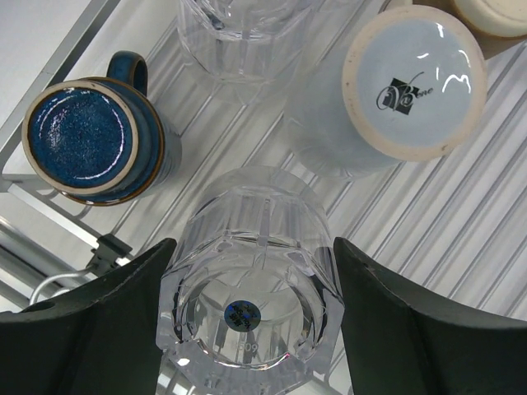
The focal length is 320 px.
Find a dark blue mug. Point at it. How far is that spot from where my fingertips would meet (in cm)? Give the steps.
Where the fingertips would meet: pixel (255, 244), depth ≈ 14.9 cm
Dark blue mug: pixel (97, 140), depth ≈ 14.3 cm
Forward = object depth - fingertip depth = 14.3 - 14.9 = -0.6 cm
Right of the fingertips ≈ -7.0 cm
Down from the fingertips ≈ -4.7 cm
Total distance = √(forward² + right² + down²) = √((-0.6)² + (-7.0)² + (-4.7)²) = 8.5 cm
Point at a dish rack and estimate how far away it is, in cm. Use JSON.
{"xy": [443, 220], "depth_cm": 28.3}
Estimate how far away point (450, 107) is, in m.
0.141
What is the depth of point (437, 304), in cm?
7.5
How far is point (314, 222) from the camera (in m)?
0.144
